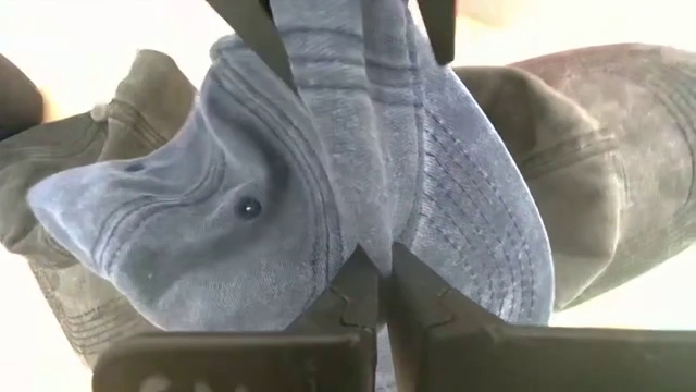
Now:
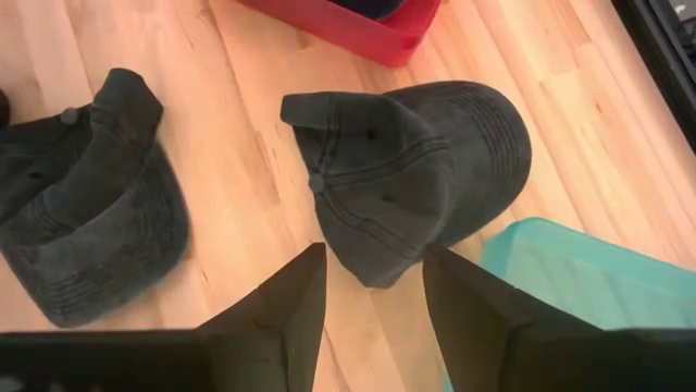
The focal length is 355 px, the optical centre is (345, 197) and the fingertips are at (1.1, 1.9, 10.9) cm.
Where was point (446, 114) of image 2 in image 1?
[611, 92]
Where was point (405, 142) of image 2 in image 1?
[542, 138]
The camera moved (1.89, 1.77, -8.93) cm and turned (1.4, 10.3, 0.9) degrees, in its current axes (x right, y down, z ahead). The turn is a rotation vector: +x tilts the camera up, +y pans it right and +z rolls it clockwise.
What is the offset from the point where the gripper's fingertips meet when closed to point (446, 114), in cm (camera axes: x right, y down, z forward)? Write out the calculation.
In image 1: (611, 92)
Lens distortion: small
Corrected for the turn = (611, 92) rotated by (-1.4, -10.3, -0.9) degrees = (520, 109)
Disparity in x = 520 − 446 = 74 px
Pixels from centre = 520 − 345 = 175 px
Depth = (focal length × move right − pixels from centre × move ahead) / disparity = (355 × 1.89 − 175 × (-8.93)) / 74 = (670.95 − (-1562.75)) / 74 = 2233.7 / 74 = 30.2 cm
Right of the camera = (x − centre x) × depth / focal length = (446 − 345) × 30.2 / 355 = 8.6 cm
Down from the camera = (y − centre y) × depth / focal length = (114 − 197) × 30.2 / 355 = -7.1 cm
Offset = (right, down, depth) − fingertips = (8.6, -7.1, 30.2) − (1.1, 1.9, 10.9) = (7.5, -9.0, 19.3) cm
Would closing now pinch that exact spot? no
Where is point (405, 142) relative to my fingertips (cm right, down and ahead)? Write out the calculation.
In image 1: (542, 138)
Lens distortion: small
Corrected for the turn = (542, 138) rotated by (-1.4, -10.3, -0.9) degrees = (464, 149)
Disparity in x = 464 − 405 = 59 px
Pixels from centre = 464 − 345 = 119 px
Depth = (focal length × move right − pixels from centre × move ahead) / disparity = (355 × 1.89 − 119 × (-8.93)) / 59 = (670.95 − (-1062.67)) / 59 = 1733.62 / 59 = 29.4 cm
Right of the camera = (x − centre x) × depth / focal length = (405 − 345) × 29.4 / 355 = 5.0 cm
Down from the camera = (y − centre y) × depth / focal length = (142 − 197) × 29.4 / 355 = -4.6 cm
Offset = (right, down, depth) − fingertips = (5.0, -4.6, 29.4) − (1.1, 1.9, 10.9) = (3.9, -6.5, 18.5) cm
Would closing now pinch that exact spot? no
